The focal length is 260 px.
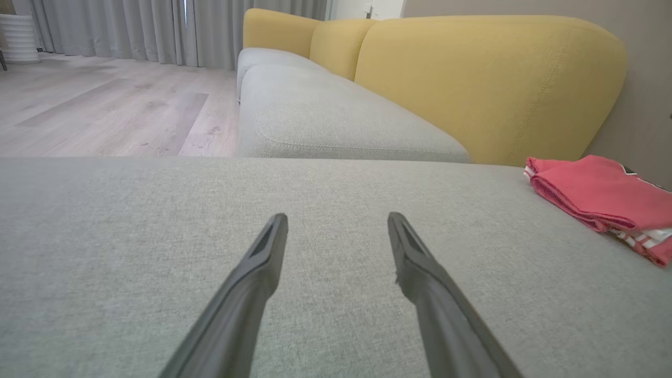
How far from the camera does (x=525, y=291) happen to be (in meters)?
0.17

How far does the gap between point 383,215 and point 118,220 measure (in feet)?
0.64

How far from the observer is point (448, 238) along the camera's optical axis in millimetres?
208

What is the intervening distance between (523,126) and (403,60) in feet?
1.95

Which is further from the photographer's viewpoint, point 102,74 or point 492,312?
point 102,74

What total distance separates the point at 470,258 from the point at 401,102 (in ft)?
3.07

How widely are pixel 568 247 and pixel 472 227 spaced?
0.10 metres

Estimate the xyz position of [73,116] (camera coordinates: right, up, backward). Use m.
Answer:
(-1.298, 0.414, -1.201)

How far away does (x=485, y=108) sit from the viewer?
25.84 inches

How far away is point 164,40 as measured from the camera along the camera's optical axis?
8.865ft

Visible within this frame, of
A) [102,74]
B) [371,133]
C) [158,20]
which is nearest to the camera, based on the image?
[371,133]

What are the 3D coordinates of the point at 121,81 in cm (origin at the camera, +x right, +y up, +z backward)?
(-164.6, 91.2, -189.1)

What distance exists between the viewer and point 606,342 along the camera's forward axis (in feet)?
0.49

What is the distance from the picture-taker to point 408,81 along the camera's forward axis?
0.97m

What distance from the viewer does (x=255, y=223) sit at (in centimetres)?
18.7

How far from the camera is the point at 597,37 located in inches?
20.24

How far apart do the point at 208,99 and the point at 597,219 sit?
6.916 ft

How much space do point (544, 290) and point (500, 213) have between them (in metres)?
0.10

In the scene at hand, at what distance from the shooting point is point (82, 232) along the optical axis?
0.15 m

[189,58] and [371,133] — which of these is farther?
[189,58]

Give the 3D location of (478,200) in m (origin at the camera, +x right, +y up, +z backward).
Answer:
(0.158, -0.001, -0.283)

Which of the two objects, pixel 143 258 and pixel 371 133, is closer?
pixel 143 258

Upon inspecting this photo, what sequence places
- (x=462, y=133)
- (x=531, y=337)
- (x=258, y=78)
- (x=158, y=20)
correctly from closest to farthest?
(x=531, y=337) < (x=462, y=133) < (x=258, y=78) < (x=158, y=20)
